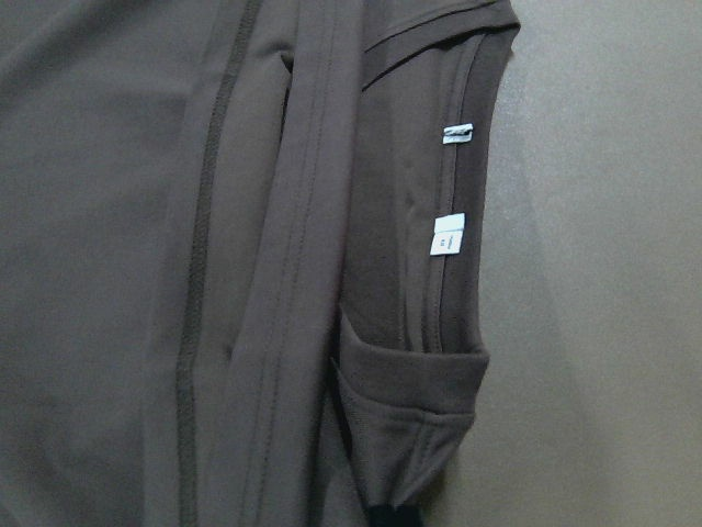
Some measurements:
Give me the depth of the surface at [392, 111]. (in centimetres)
In camera coordinates, the surface at [392, 111] has a depth of 24.3 centimetres.
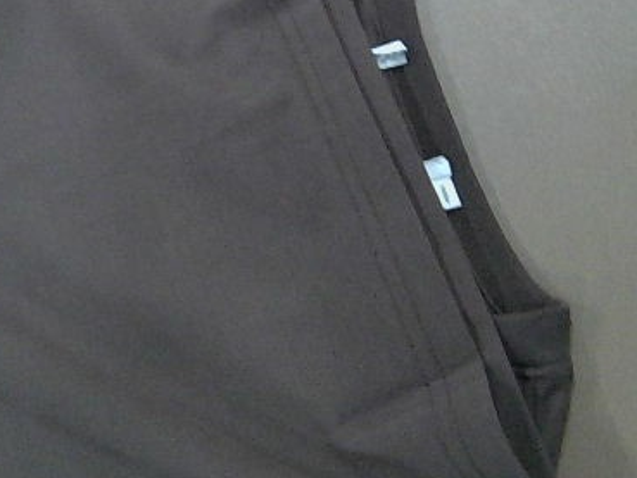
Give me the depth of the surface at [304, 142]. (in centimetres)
In camera coordinates, the surface at [304, 142] has a depth of 30.6 centimetres.
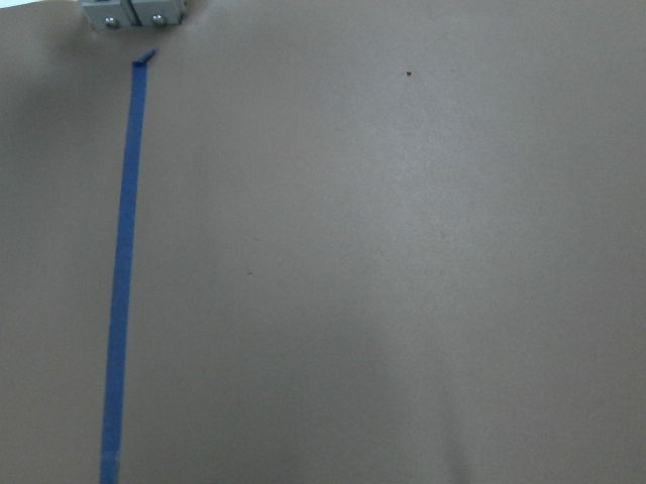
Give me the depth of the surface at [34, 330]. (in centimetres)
In camera coordinates, the surface at [34, 330] has a depth of 26.0 centimetres.
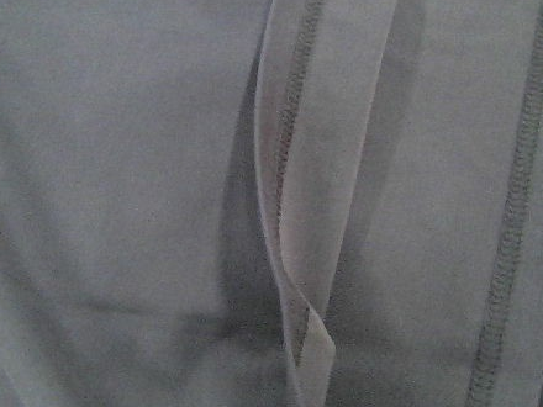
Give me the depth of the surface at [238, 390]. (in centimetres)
In camera coordinates, the surface at [238, 390] has a depth of 19.0 centimetres.
